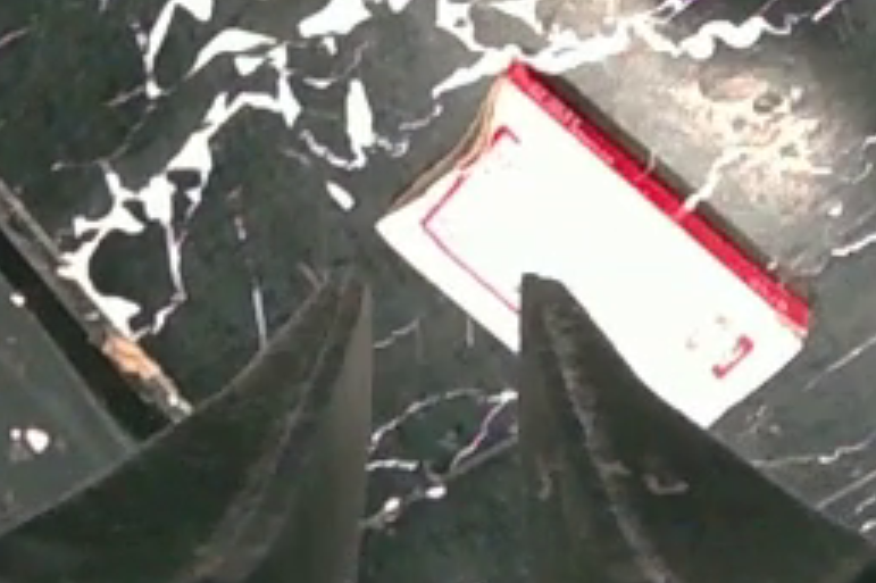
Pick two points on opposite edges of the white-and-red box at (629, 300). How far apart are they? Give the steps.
Actual size ≈ 6.4 cm
Edge pixels: (457, 155), (743, 397)
Apparent size = √((743 − 457)² + (397 − 155)²) = 375 px
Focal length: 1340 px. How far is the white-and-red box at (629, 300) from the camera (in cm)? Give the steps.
Distance = focal length × actual size ÷ apparent size = 1340 × 6.4 ÷ 375 = 22.9 cm
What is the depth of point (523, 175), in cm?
23.1
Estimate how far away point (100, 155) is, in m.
0.272
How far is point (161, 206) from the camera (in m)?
0.271
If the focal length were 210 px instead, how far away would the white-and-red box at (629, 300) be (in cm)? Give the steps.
Distance = focal length × actual size ÷ apparent size = 210 × 6.4 ÷ 375 = 3.6 cm
